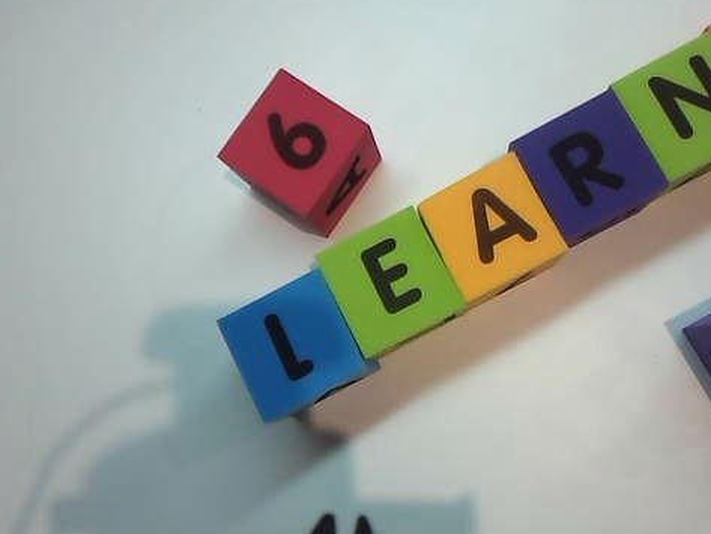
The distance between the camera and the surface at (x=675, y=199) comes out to 12.9 in.
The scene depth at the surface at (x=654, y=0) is 13.5 in.
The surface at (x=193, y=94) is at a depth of 14.8 in.
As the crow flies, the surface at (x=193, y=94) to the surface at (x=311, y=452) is 7.8 in.
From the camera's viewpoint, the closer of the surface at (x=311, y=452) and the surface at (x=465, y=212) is the surface at (x=465, y=212).
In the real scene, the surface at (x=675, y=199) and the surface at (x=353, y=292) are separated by 6.6 in, point to point.
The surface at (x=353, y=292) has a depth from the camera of 11.6 in.
